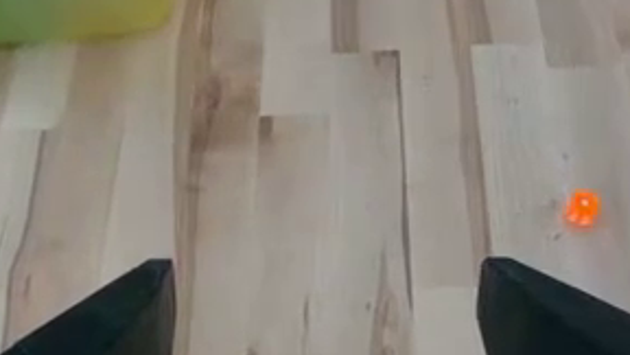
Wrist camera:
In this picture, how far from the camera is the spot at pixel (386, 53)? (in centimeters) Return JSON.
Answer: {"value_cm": 45}
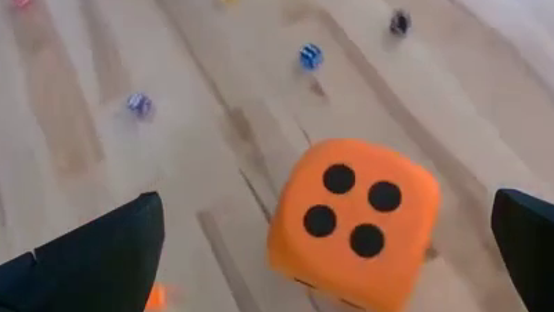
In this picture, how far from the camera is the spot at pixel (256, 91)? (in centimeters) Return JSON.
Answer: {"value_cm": 36}
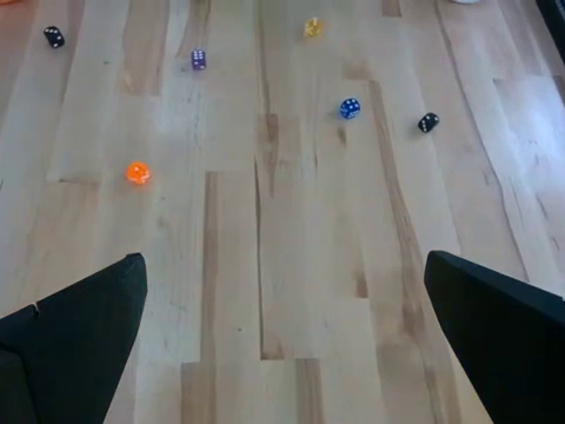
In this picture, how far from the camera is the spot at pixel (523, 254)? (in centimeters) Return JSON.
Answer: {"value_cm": 34}
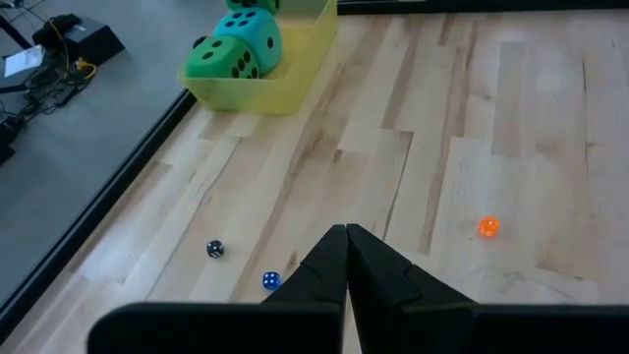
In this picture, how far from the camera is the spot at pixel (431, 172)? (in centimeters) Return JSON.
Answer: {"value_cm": 35}
